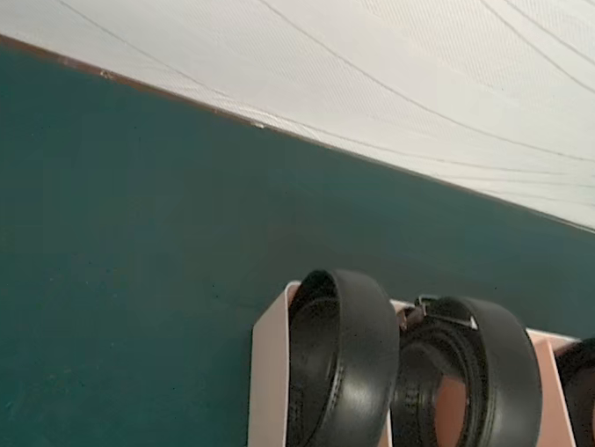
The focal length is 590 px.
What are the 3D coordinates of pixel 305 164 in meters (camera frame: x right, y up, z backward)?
(0.005, 0.053, -0.541)

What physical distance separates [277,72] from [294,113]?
4.7cm

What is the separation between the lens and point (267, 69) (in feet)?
1.618

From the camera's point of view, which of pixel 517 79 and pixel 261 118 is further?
pixel 261 118

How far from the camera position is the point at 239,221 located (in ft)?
1.597

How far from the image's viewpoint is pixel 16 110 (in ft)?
1.493

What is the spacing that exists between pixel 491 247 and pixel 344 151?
16.5 cm

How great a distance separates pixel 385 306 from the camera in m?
0.350

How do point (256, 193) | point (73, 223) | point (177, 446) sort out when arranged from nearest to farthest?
point (177, 446) → point (73, 223) → point (256, 193)

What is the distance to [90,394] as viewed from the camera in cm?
38.5

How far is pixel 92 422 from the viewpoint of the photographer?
0.378 meters

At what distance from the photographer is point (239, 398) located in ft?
1.386

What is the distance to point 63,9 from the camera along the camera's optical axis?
458 millimetres

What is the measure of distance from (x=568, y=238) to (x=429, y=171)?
0.164 meters

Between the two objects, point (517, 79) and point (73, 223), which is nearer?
point (73, 223)

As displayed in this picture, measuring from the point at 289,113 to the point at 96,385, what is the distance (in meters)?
0.272

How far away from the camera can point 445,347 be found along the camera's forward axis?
38.7 cm

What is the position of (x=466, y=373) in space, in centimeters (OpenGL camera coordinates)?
(9.8, -8.1, -36.3)

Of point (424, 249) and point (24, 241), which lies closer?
point (24, 241)

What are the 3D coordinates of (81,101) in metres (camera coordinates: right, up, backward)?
(-0.184, 0.097, -0.482)

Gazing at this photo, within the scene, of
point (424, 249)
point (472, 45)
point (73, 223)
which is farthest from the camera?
point (424, 249)

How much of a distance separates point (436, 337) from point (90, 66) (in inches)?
13.86

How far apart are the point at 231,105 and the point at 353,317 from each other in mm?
260
